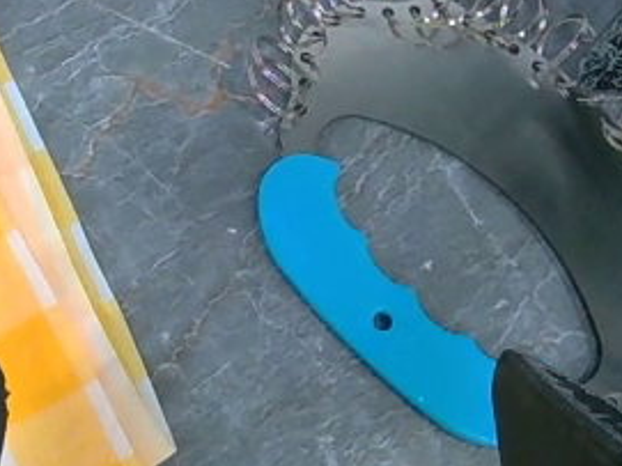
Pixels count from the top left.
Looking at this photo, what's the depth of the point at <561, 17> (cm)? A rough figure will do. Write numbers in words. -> thirty-three centimetres
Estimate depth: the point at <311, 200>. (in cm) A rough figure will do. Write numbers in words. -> twenty-eight centimetres
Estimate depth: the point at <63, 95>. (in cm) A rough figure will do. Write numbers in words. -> twenty-nine centimetres
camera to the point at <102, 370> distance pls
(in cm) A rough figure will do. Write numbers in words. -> twenty-five centimetres
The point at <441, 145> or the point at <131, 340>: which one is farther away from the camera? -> the point at <441, 145>
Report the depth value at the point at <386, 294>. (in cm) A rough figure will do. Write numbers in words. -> twenty-eight centimetres
